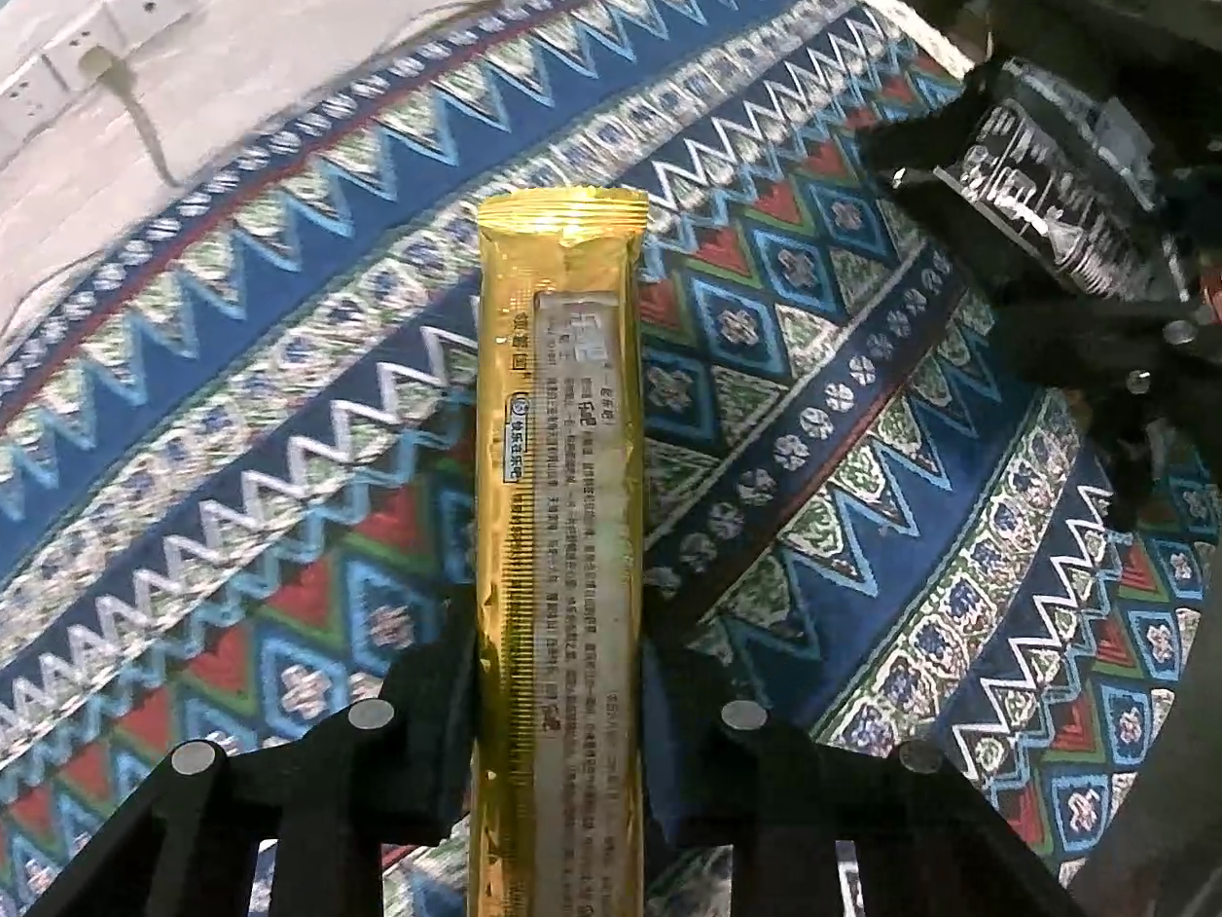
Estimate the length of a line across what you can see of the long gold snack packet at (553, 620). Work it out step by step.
Physical size ≈ 2.9 cm
Edges: (475, 620), (641, 622)
Size in the image = sqrt((641 - 475)^2 + (622 - 620)^2) = 166 px
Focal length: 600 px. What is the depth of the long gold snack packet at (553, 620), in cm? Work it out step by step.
Depth = focal length * physical size / size in the image = 600 * 2.9 / 166 = 10.5 cm
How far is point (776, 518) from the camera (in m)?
0.17
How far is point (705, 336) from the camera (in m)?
0.19
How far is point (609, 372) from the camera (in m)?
0.11
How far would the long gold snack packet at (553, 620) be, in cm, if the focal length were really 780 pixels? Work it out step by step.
Depth = focal length * physical size / size in the image = 780 * 2.9 / 166 = 13.6 cm
